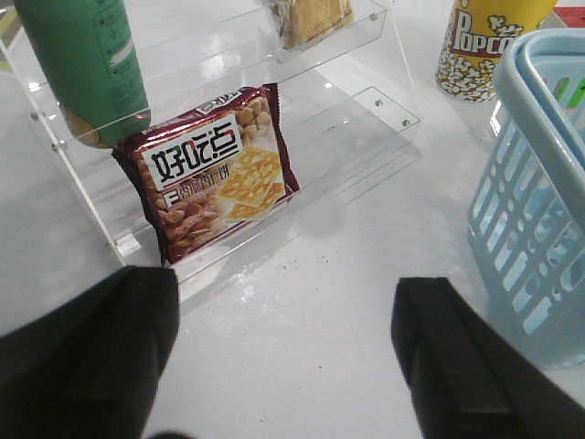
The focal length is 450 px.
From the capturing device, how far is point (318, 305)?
39.3 cm

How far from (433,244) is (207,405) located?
0.822 feet

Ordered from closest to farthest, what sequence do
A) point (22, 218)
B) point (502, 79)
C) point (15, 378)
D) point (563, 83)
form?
point (15, 378) < point (502, 79) < point (563, 83) < point (22, 218)

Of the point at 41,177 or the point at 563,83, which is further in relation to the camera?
the point at 41,177

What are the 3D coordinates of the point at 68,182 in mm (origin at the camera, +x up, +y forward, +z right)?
(17, 469, -234)

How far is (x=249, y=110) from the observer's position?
14.57 inches

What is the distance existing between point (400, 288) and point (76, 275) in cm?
37.0

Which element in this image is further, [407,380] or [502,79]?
[502,79]

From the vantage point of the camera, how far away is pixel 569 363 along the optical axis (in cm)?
34.5

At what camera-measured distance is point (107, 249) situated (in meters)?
0.420

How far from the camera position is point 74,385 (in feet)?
0.239

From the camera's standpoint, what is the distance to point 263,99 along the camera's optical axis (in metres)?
0.376

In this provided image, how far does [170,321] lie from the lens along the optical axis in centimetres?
10.6

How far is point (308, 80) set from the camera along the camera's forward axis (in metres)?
0.598

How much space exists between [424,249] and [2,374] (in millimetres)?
405

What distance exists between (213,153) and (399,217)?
206 millimetres

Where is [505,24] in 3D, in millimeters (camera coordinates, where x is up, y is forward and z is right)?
(188, 486, 229)

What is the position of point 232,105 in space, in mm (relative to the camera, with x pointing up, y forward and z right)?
(76, 365, -49)

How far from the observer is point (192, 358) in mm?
360

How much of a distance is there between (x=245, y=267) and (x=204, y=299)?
0.153 feet

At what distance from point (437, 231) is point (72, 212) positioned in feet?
1.187

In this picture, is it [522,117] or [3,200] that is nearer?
[522,117]

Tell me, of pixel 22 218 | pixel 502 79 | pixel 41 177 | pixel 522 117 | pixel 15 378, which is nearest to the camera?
pixel 15 378
